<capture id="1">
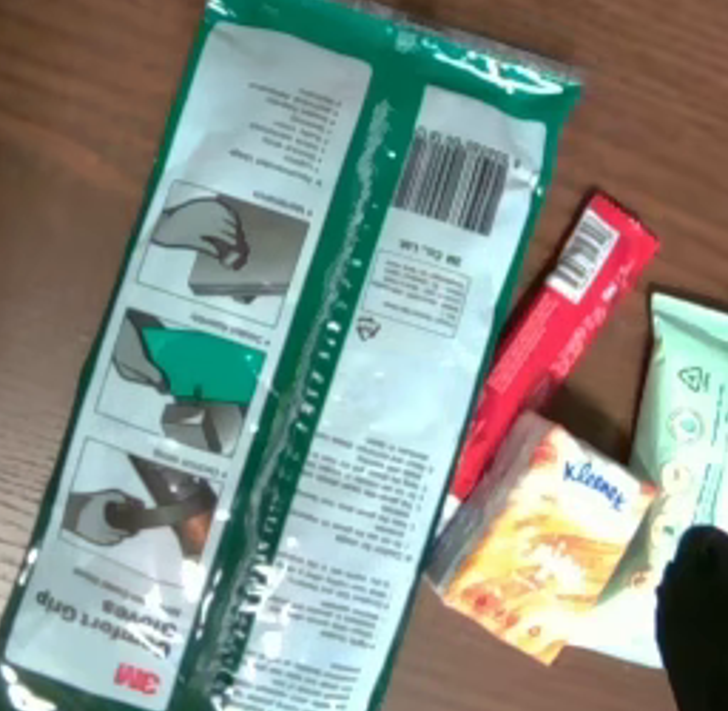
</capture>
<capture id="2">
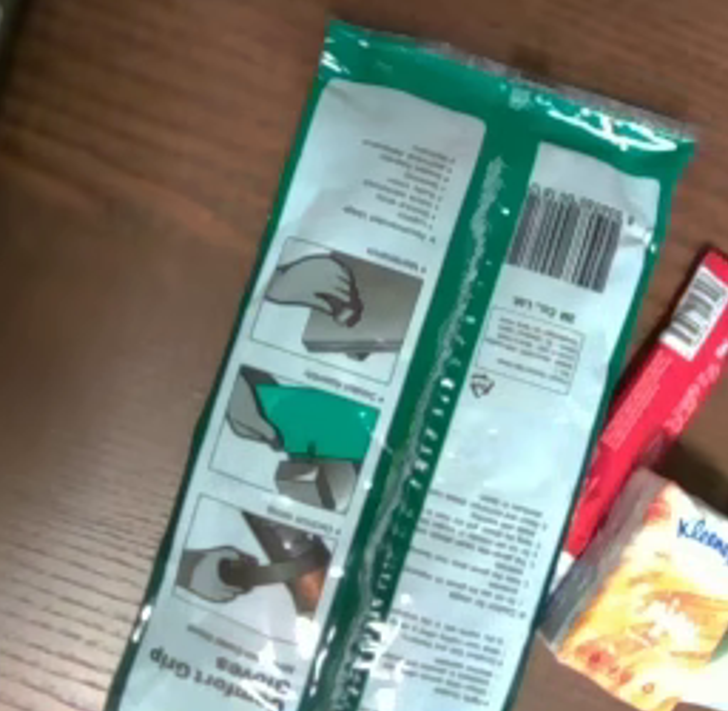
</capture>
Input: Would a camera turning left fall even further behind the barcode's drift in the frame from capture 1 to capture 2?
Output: yes
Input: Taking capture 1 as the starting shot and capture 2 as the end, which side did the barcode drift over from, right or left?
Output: left
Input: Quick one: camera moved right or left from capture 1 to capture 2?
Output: left
